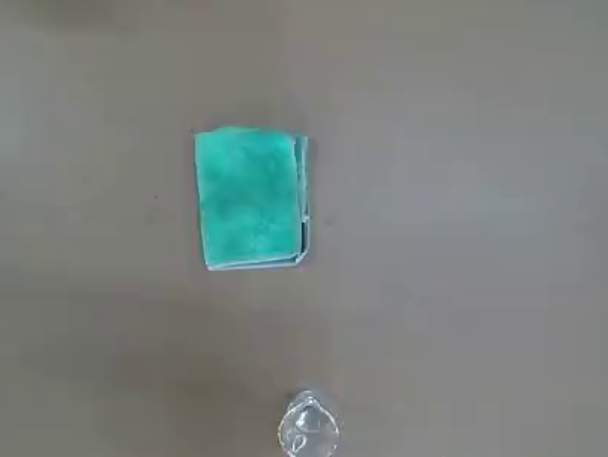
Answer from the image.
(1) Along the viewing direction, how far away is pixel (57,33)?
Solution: Roughly 0.655 metres.
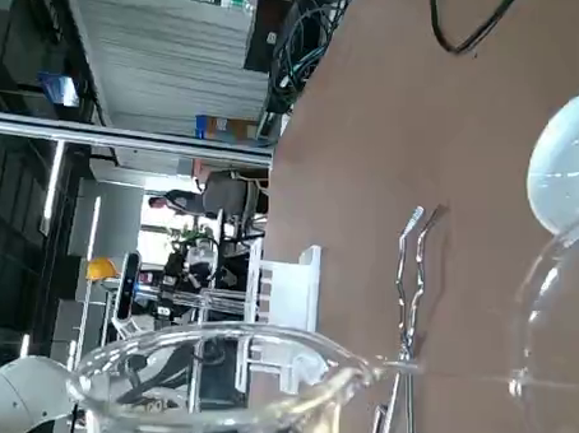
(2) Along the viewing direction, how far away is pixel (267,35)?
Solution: Roughly 1.204 metres.
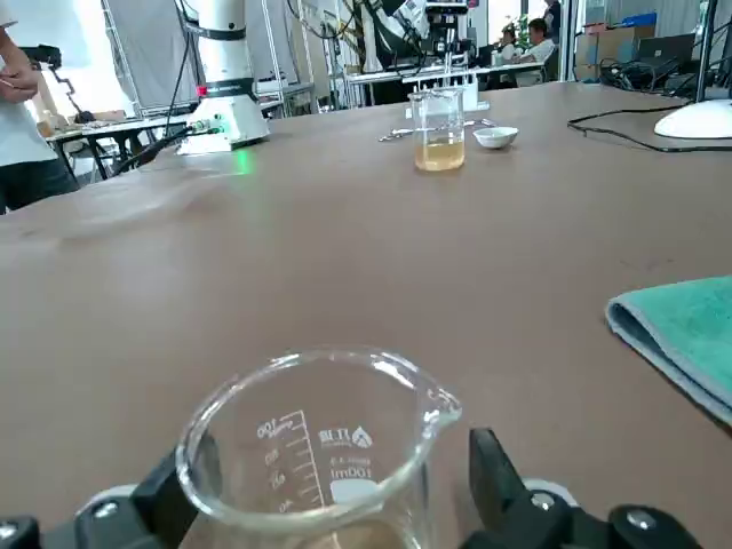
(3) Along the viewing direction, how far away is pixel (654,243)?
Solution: Roughly 0.328 metres.
